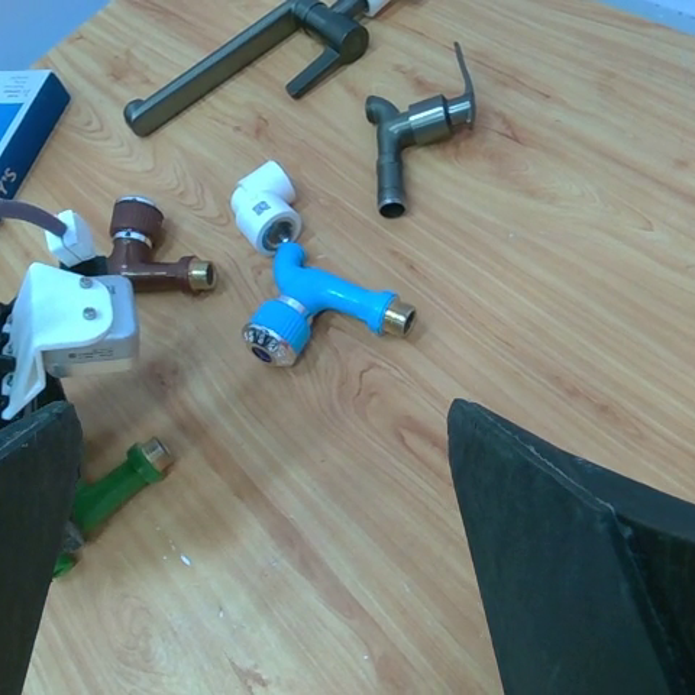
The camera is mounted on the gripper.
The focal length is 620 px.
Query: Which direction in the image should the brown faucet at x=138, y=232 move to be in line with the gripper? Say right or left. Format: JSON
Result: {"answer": "right"}
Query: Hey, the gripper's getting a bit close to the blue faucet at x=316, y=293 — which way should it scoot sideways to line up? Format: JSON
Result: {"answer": "right"}
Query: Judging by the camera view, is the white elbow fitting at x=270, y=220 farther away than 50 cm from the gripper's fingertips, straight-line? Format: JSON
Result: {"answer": false}
